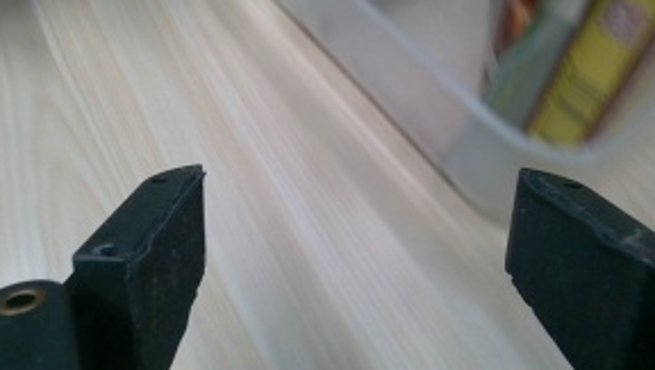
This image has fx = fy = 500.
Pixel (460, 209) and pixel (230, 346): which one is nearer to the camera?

pixel (230, 346)

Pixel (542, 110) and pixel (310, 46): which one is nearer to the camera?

pixel (542, 110)

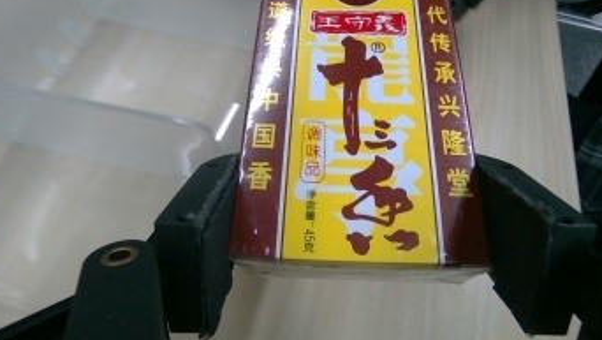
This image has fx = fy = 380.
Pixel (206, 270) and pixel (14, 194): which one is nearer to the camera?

pixel (206, 270)

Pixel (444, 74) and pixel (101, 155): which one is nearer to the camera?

pixel (444, 74)

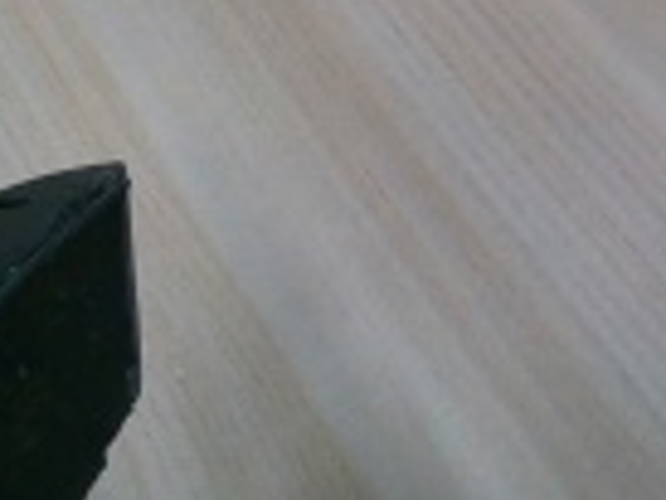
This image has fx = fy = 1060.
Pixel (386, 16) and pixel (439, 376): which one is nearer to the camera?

pixel (439, 376)

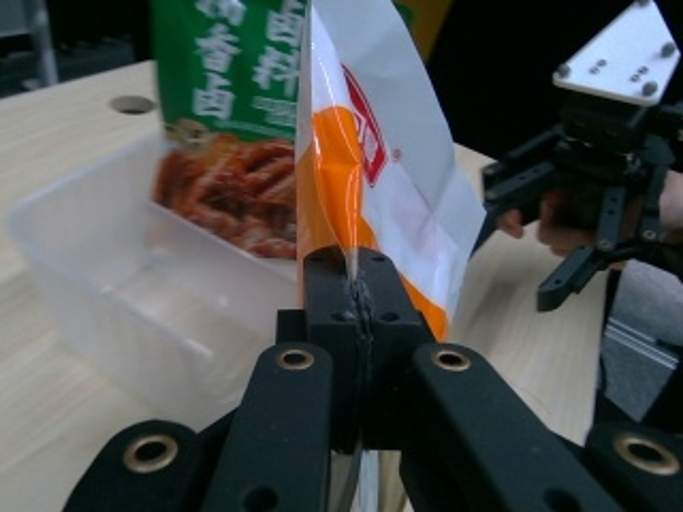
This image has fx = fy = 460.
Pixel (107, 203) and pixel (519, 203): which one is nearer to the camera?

pixel (107, 203)

